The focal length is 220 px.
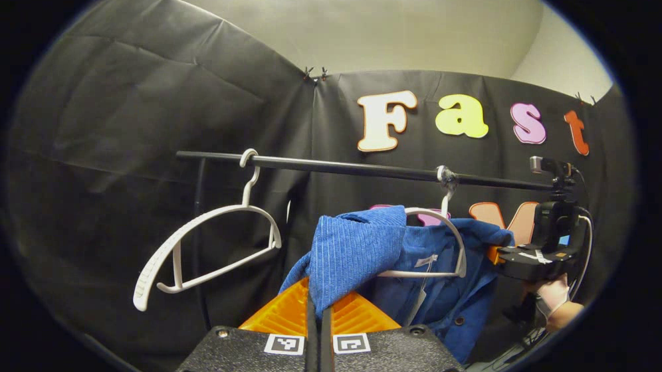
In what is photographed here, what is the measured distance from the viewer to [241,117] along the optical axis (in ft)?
2.143

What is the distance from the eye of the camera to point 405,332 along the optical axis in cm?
6.4

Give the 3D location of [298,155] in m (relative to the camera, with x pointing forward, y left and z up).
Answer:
(0.919, 0.145, 0.151)

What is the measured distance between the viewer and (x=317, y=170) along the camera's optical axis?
292mm

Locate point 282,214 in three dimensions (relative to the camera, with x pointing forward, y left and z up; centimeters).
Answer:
(86.1, 20.3, -13.5)

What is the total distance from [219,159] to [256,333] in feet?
0.943

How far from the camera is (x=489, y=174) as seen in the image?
24.83 inches

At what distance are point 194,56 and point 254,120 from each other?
35.8 centimetres

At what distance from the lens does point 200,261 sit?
0.272m

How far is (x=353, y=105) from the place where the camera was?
0.958m

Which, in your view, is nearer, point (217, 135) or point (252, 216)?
point (217, 135)

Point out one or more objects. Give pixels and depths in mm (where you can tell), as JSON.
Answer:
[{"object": "empty white hanger", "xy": [205, 250]}, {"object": "paper tag", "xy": [419, 301]}, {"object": "black rail", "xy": [358, 168], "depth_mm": 287}, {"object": "blue garment", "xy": [358, 250]}]

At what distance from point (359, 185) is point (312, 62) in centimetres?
92.7

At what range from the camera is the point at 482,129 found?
668 millimetres

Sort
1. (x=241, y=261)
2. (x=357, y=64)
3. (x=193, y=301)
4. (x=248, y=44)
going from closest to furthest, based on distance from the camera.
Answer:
(x=241, y=261), (x=193, y=301), (x=248, y=44), (x=357, y=64)

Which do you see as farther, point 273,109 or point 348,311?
point 273,109

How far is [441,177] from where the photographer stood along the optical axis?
0.282 m

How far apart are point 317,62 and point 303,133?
61.3cm
